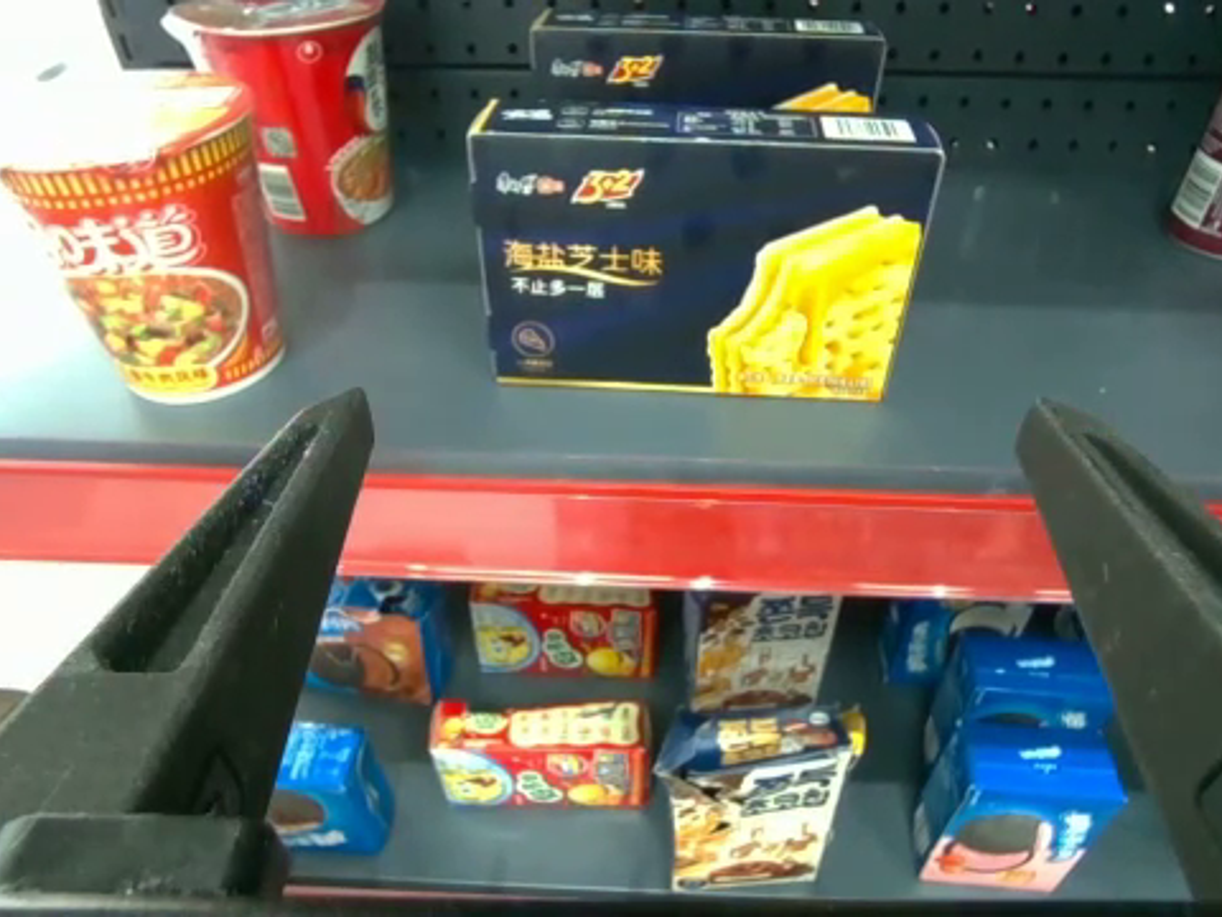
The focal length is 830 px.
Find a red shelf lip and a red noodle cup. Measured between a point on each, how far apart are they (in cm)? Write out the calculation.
Red shelf lip: at (637, 533), depth ≈ 28.0 cm
Red noodle cup: at (128, 177), depth ≈ 24.8 cm
Gap across the image ≈ 19.0 cm
Depth gap = 28.0 - 24.8 = 3.2 cm
Straight-line distance = √(gap across the image² + depth gap²) = √(19.0² + 3.2²) = 19.3 cm
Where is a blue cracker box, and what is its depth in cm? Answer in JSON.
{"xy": [1022, 801], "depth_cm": 47.5}
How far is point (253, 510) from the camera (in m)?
0.097
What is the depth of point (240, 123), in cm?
27.2
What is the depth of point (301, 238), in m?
0.412
